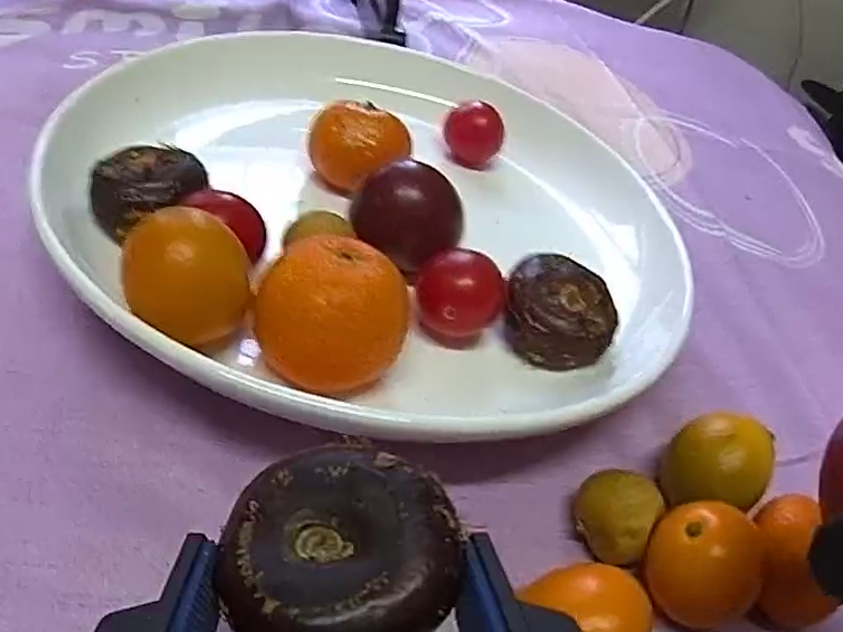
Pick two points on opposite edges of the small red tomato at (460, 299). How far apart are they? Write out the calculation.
True size ≈ 2.9 cm
Edge pixels: (460, 248), (460, 338)
Size in pixels = 338 - 248 = 90 px
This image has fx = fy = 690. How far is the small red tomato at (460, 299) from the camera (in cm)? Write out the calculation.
Distance = focal length · true size / size in pixels = 690 · 2.9 / 90 = 22.2 cm
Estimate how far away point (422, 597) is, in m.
0.103
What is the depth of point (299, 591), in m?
0.103
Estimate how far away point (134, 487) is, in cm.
18.0
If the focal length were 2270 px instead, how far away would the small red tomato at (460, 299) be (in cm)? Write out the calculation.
Distance = focal length · true size / size in pixels = 2270 · 2.9 / 90 = 73.1 cm
